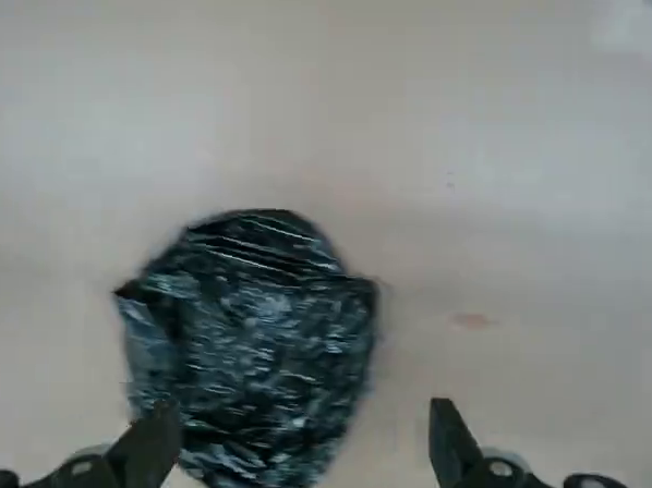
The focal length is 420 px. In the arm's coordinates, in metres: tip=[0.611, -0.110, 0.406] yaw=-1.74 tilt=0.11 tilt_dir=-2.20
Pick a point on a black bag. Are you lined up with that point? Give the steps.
Black bag: at (253, 338)
Where the gripper would land: (298, 256)
Error right in the image: about -0.062 m
Error up in the image: about -0.114 m
Image right, in the arm's axes = (cos(yaw), sin(yaw)) = (cos(-1.74), sin(-1.74)) = (-0.168, -0.986)
Image up, in the arm's axes = (-sin(yaw), cos(yaw)) = (0.986, -0.168)
Move = error right * image right + error up * image up = -0.062 * (-0.168, -0.986) + (-0.114) * (0.986, -0.168) = (-0.102, 0.080) m
Goal = tip + move = (0.611, -0.110) + (-0.102, 0.080) = (0.509, -0.030) m
Length of the move = sqrt((-0.102)^2 + 0.080^2) = 0.130 m
Lined up (within 0.02 m)? 0.130 >= 0.02, so no
